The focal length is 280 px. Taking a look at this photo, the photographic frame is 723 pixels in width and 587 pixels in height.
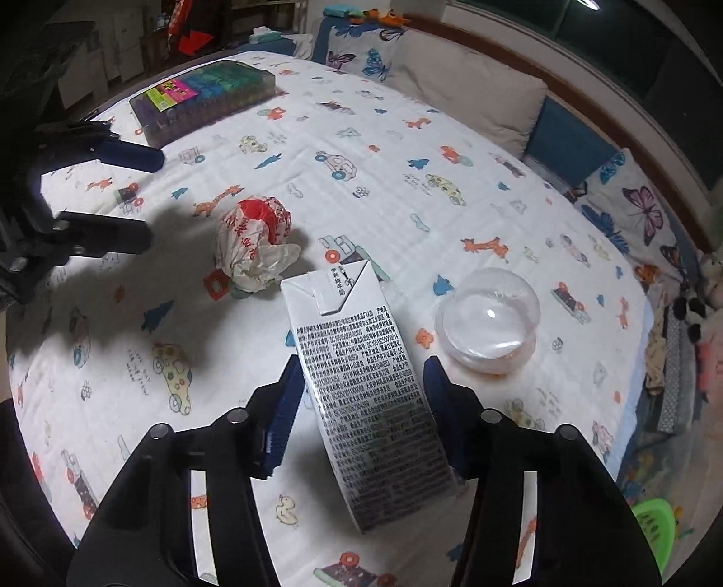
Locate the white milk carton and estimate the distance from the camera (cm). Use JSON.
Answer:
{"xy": [357, 389], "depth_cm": 9.7}

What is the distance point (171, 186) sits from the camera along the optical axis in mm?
219

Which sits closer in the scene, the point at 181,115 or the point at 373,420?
the point at 373,420

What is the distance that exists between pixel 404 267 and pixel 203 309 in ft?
0.480

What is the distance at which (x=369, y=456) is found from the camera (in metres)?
0.086

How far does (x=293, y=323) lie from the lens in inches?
4.12

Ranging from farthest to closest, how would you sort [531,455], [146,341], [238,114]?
[238,114] > [146,341] > [531,455]

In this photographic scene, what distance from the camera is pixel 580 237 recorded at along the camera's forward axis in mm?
280

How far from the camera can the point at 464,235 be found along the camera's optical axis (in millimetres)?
233

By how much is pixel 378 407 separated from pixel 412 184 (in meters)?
0.222

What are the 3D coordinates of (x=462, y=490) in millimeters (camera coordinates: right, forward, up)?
(61, 132, -123)

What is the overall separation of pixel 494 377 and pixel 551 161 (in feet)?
3.353

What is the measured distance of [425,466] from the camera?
0.285 ft

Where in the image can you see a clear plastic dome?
(488, 316)

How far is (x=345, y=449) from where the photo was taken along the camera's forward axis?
0.087 m

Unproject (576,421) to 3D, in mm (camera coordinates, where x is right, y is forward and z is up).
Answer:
(175, 161, -107)

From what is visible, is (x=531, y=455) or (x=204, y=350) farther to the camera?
(x=204, y=350)

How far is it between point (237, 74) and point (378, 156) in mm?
276

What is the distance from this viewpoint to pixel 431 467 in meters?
0.087
